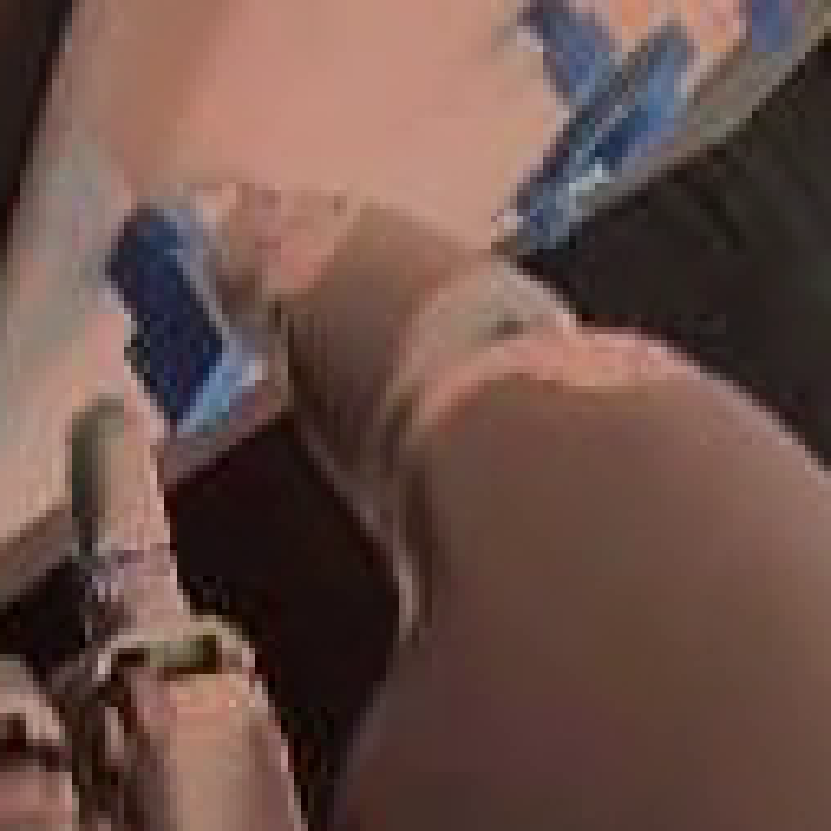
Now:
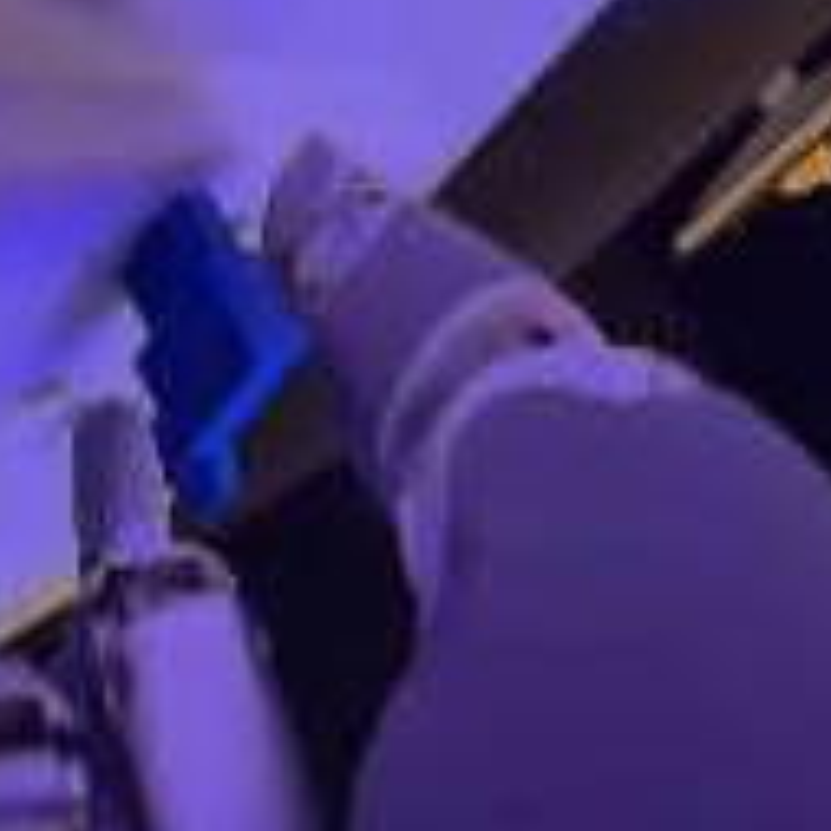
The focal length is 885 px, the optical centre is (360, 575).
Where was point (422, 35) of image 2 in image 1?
out of view
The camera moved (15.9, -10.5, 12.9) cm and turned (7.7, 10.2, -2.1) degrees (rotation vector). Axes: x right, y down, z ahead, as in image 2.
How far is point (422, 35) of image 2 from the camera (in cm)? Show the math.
Same point in image 1: out of view, so can't triangulate
Depth by eye ≈ 13.9 cm
